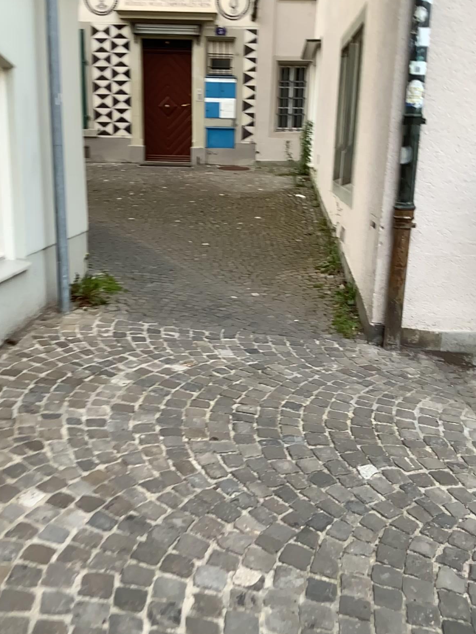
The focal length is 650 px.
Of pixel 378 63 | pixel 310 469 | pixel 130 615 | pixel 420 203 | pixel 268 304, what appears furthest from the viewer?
pixel 268 304

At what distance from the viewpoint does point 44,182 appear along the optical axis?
14.0 ft

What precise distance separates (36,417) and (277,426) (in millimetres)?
1105

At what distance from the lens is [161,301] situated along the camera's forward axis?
4723 millimetres

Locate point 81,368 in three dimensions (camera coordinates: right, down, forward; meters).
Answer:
(-0.84, 0.28, 3.47)

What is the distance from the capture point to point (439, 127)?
4.02 m

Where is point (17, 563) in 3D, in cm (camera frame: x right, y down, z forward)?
(-69, 78, 205)

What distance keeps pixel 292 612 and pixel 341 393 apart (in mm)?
1622

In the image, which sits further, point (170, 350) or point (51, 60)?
point (51, 60)

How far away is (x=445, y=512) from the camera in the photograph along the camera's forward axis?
2.51 meters

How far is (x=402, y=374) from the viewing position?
3.83 m

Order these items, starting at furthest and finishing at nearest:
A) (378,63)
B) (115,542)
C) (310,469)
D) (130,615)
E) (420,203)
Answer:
1. (378,63)
2. (420,203)
3. (310,469)
4. (115,542)
5. (130,615)

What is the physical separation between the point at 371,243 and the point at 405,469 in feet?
6.88

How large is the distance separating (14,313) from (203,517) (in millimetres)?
2079

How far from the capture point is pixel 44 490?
2.40 m

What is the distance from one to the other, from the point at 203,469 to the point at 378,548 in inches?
29.3

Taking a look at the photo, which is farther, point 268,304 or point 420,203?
point 268,304

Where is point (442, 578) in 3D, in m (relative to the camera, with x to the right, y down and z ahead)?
(0.67, 0.86, 2.18)

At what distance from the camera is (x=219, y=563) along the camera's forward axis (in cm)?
216

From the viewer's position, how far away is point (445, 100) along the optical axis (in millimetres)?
3978

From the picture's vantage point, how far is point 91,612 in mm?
1895

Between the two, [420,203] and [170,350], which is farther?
[420,203]

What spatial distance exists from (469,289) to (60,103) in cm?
304
